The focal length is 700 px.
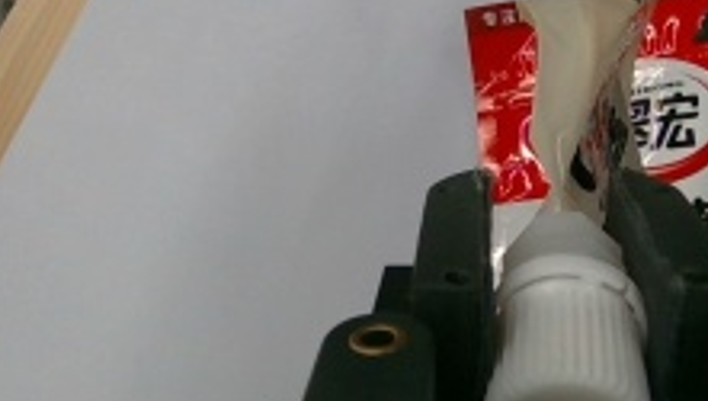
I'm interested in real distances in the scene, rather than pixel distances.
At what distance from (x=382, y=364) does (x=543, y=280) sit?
1.10 inches

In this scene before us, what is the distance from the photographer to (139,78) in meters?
0.437

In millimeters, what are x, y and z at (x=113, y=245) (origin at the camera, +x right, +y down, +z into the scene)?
(-125, 24, 398)

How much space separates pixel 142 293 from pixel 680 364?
338mm

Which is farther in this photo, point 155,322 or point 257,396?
point 155,322

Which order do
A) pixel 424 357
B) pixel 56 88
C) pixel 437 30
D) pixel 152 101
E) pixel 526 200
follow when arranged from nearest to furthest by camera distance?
pixel 424 357 → pixel 526 200 → pixel 437 30 → pixel 152 101 → pixel 56 88

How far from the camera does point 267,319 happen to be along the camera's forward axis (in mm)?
346

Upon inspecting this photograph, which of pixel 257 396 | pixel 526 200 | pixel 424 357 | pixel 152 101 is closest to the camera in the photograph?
pixel 424 357

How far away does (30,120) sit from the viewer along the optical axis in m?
0.457

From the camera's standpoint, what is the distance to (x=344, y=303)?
333 millimetres

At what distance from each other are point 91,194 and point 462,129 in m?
0.214

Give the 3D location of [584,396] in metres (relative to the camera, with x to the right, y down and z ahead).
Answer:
(0.026, 0.022, 0.074)

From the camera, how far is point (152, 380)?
0.358 metres

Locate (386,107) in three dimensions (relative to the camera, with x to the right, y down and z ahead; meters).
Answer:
(0.018, -0.048, 0.364)

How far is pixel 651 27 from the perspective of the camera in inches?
12.01

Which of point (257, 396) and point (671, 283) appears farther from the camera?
point (257, 396)

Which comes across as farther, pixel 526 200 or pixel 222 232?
pixel 222 232

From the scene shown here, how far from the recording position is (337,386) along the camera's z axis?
6.8 cm

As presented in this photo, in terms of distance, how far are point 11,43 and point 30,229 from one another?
0.552 ft

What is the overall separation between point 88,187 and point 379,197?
17.5 cm

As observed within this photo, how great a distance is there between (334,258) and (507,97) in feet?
0.374

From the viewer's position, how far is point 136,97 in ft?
1.417

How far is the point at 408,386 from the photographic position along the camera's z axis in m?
0.067
